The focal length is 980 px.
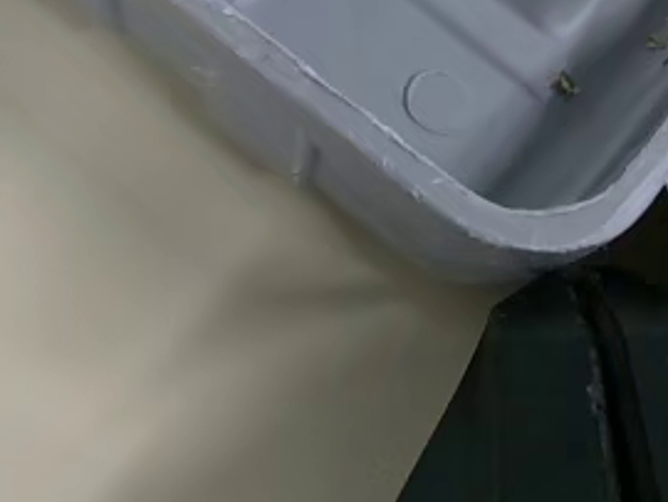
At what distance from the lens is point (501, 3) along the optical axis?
0.351 feet

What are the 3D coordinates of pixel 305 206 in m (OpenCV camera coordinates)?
(-0.002, -0.005, 0.101)

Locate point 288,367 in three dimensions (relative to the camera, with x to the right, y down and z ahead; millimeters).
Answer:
(-4, 11, 96)

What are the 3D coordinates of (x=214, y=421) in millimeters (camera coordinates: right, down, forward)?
(-11, 16, 94)

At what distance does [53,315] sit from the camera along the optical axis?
3.81 inches

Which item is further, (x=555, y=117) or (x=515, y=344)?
(x=555, y=117)

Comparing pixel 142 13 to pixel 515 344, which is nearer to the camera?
pixel 515 344

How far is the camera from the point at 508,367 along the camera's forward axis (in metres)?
0.070

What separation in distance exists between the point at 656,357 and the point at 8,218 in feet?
0.208

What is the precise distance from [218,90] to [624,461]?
0.168 feet

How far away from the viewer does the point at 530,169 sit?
100mm

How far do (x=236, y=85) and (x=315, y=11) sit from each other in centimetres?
2.0

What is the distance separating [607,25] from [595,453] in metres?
0.061

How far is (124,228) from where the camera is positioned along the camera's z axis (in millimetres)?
100

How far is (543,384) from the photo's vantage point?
6.8 centimetres

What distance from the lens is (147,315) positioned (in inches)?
3.83

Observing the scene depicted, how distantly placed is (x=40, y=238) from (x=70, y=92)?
0.015 metres

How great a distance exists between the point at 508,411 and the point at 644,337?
0.50 inches

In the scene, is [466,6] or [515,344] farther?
[466,6]

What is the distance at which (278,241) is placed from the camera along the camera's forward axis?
100 millimetres

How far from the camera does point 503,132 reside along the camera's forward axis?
0.103 meters
